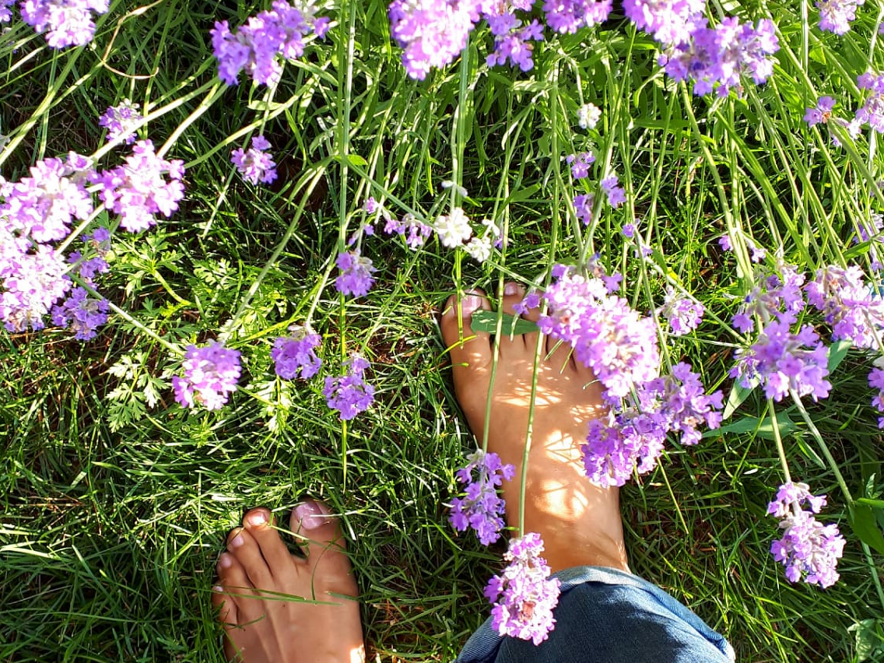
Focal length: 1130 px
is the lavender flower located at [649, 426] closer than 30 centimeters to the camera No
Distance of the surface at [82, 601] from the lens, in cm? Approx. 74.5 centimeters
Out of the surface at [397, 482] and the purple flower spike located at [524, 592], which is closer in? The purple flower spike located at [524, 592]
